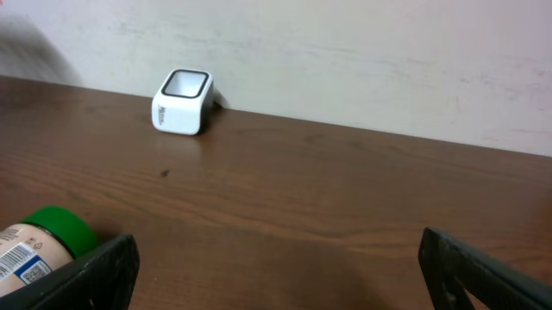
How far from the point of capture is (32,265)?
19.8cm

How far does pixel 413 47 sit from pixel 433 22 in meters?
0.048

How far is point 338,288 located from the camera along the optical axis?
0.268 meters

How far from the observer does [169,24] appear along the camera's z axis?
55.8 cm

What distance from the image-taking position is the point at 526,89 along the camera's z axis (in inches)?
20.34

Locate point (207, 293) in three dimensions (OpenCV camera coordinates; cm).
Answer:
(-6.0, 12.6, 25.1)

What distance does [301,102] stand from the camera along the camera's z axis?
595 millimetres

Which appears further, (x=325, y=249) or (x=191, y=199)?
(x=191, y=199)

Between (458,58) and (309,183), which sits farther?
(458,58)

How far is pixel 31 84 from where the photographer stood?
64.2cm

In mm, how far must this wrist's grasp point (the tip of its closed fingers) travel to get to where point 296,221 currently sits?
253

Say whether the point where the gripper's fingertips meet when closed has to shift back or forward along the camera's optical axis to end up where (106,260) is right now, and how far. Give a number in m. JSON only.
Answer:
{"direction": "back", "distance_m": 0.017}

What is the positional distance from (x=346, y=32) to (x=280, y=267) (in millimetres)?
431

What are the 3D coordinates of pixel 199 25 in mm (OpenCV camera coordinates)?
(-146, -254, 550)

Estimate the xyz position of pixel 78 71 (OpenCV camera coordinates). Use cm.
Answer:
(-45.2, -19.1, 64.4)

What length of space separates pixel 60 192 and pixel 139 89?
1.169ft

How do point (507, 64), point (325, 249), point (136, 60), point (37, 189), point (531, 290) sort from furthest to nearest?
point (136, 60) → point (507, 64) → point (37, 189) → point (325, 249) → point (531, 290)

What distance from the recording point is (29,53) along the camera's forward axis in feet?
2.099

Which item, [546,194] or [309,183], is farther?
[546,194]

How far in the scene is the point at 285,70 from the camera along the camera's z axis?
56.7 centimetres

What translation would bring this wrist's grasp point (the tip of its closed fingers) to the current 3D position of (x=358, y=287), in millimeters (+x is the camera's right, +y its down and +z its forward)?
(83, 95, 175)

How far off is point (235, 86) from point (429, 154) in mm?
409

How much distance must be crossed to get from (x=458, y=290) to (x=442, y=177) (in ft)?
1.443

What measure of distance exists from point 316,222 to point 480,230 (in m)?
0.216

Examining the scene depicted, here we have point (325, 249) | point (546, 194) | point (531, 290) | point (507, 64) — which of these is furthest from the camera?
point (507, 64)

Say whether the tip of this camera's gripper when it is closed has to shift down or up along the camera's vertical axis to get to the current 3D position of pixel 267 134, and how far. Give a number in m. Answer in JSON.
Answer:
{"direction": "up", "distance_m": 0.071}

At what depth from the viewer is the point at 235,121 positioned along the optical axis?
22.41 inches
